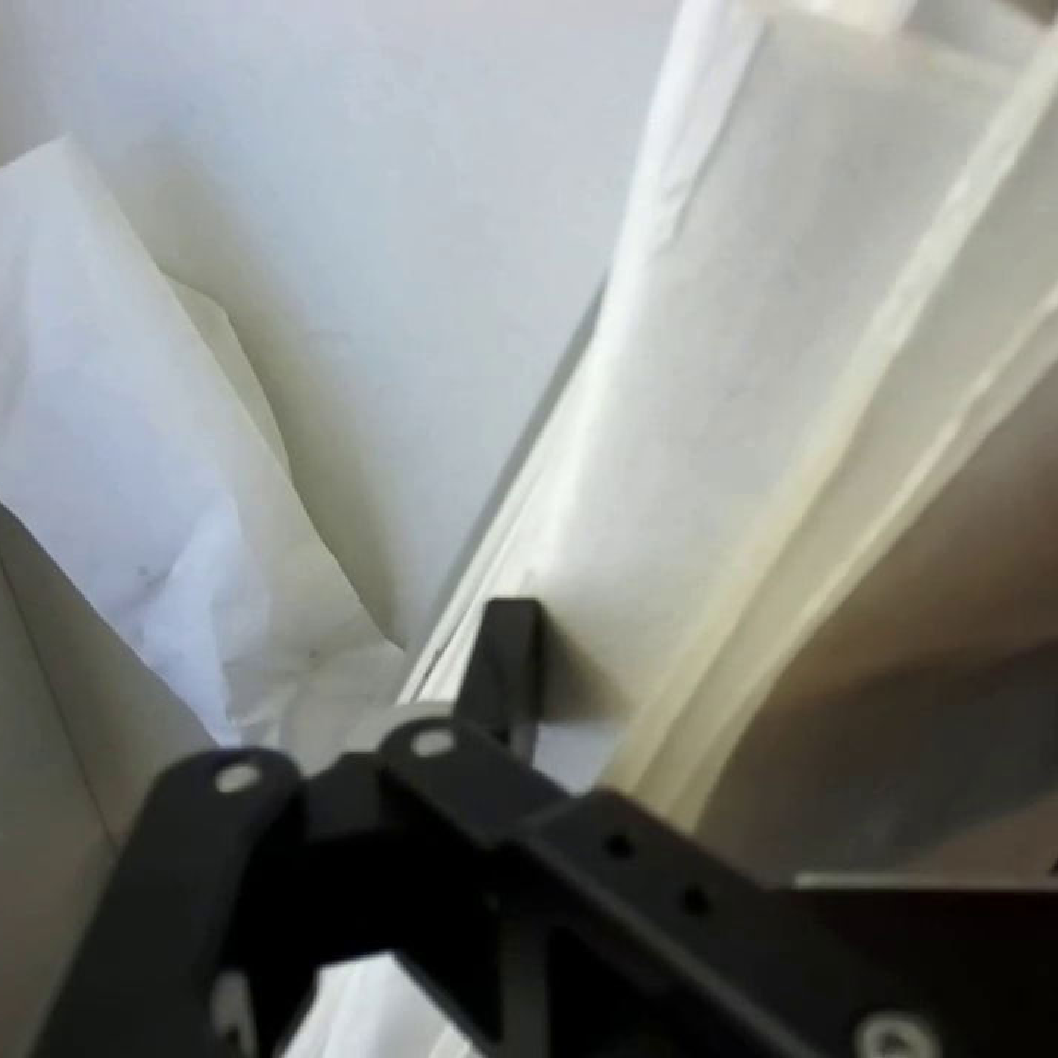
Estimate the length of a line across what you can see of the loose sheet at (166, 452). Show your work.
True size ≈ 8.4 cm
Edge pixels: (43, 549), (257, 382)
Apparent size = √((257 - 43)² + (549 - 382)²) = 271 px
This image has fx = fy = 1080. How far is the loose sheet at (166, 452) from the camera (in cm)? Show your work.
Distance from the camera = focal length × true size / apparent size = 1080 × 8.4 / 271 = 33.5 cm
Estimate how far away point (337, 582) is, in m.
0.349
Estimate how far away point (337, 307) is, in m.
0.326
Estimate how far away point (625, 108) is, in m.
0.288
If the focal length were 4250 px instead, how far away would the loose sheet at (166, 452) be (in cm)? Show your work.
Distance from the camera = focal length × true size / apparent size = 4250 × 8.4 / 271 = 131.7 cm
